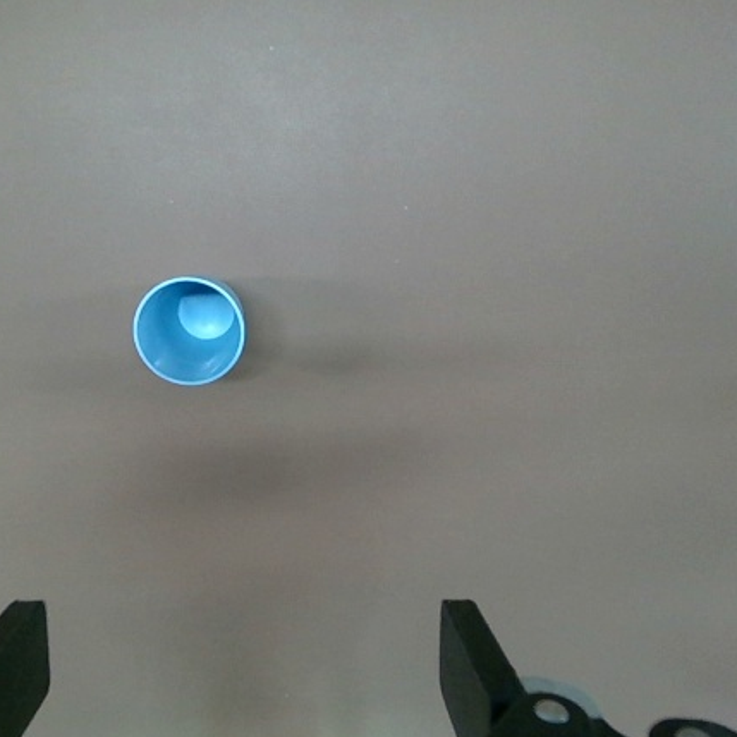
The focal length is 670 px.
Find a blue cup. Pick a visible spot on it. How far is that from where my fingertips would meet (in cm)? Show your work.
Where the fingertips would meet: pixel (247, 614), depth ≈ 16.4 cm
Blue cup: pixel (189, 320), depth ≈ 56.9 cm
Ahead = object depth − fingertip depth = 56.9 − 16.4 = 40.5 cm
Right of the fingertips ≈ -7.4 cm
Down from the fingertips ≈ -9.9 cm
Straight-line distance = √(ahead² + right² + down²) = √(40.5² + (-7.4)² + (-9.9)²) = 42.3 cm
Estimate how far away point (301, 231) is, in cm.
55.5
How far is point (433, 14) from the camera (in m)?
0.512
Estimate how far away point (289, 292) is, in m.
0.567
